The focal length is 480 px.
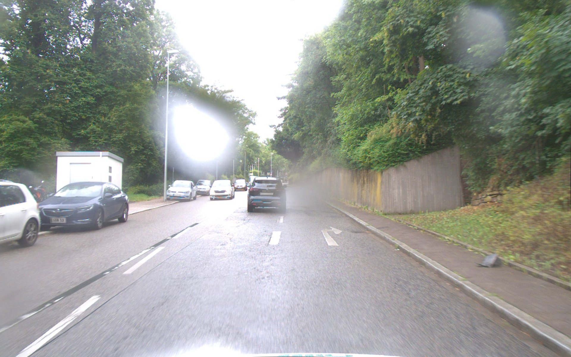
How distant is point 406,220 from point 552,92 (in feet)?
22.6

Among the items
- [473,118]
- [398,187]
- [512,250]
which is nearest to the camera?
[512,250]

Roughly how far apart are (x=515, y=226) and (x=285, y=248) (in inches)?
182

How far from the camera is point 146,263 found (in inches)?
347

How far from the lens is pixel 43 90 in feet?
109

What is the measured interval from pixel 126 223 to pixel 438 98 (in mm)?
11612

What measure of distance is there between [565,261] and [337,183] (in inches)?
1181

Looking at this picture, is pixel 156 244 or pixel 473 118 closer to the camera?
pixel 156 244

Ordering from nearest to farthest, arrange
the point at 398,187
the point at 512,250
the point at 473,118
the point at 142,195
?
1. the point at 512,250
2. the point at 473,118
3. the point at 398,187
4. the point at 142,195

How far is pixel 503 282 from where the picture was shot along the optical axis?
6841 mm

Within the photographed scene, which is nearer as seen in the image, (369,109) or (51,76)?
(369,109)

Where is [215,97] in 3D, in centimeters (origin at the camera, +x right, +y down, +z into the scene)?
(-1116, -1114, 7158)

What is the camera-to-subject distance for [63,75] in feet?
113

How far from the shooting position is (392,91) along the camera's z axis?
21.4 m

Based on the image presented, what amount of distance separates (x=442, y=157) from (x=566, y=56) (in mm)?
10848

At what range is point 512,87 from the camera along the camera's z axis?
1074cm

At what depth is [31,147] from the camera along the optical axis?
32.4 metres

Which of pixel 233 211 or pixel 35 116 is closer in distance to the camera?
pixel 233 211

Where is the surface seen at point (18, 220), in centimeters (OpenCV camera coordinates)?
(-609, 95, 1076)

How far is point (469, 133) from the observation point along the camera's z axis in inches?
659

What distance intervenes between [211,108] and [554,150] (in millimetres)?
65292

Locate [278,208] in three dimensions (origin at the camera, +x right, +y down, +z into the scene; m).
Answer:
(-0.53, 1.41, 21.90)

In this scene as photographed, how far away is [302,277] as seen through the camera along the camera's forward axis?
7517mm
